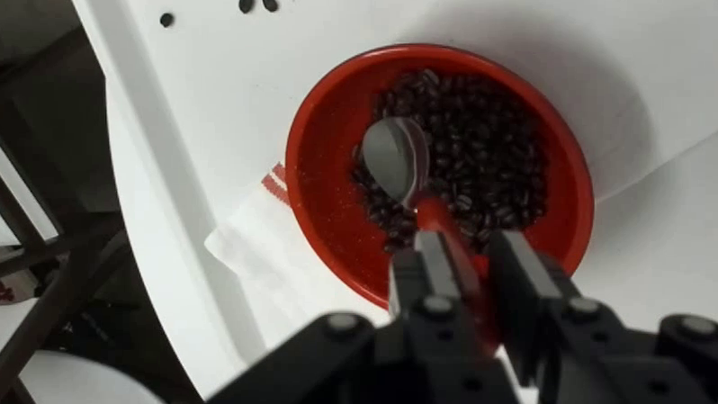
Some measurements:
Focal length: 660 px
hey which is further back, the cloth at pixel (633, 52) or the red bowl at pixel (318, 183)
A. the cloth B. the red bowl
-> B
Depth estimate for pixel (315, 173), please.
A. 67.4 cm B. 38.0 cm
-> B
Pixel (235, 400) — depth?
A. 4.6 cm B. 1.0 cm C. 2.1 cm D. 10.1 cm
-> D
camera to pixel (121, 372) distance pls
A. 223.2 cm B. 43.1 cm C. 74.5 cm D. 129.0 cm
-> D
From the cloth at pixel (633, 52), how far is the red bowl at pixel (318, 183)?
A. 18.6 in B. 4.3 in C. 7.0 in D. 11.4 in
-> C
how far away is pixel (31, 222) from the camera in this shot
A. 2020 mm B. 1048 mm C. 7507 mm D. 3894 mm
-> B
